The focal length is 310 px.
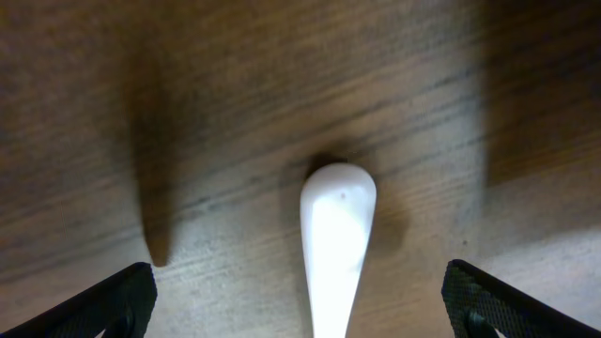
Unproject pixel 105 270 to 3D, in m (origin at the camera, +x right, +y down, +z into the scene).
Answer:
(-0.066, 0.034, 0.102)

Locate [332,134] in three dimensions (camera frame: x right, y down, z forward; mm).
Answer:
(9, -10, 84)

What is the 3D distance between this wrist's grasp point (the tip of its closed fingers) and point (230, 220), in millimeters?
28

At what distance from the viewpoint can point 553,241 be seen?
111 millimetres

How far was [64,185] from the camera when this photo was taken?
86 mm

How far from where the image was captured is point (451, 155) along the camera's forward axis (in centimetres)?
9.0

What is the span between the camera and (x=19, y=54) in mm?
70

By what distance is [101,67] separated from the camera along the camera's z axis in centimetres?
7.2

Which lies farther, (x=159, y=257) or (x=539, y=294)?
(x=539, y=294)

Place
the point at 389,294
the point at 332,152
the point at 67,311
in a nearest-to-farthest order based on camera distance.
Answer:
the point at 67,311
the point at 332,152
the point at 389,294

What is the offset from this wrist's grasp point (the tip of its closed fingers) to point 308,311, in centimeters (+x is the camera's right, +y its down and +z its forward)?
(0.4, 2.2, 2.4)

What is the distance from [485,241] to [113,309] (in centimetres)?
11.8

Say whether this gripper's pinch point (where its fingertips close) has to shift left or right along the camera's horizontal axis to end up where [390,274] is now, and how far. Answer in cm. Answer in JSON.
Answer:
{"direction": "right", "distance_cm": 3.4}

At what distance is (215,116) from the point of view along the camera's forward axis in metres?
0.080

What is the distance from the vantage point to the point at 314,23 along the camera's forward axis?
0.233 feet

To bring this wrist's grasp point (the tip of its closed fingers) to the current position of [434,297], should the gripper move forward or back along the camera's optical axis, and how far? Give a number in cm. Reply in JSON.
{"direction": "forward", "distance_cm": 2.6}

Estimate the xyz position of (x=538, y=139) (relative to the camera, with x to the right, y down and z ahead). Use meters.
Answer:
(0.071, -0.009, 0.090)

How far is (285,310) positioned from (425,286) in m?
0.055

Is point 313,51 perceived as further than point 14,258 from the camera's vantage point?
No

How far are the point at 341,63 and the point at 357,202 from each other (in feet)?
0.124

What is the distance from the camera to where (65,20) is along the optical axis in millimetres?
67

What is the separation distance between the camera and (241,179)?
0.293ft

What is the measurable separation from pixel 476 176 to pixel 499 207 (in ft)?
0.057

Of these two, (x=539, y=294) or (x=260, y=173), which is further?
(x=539, y=294)

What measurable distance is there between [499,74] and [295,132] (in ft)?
0.184

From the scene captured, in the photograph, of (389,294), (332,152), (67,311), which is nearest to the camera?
(67,311)
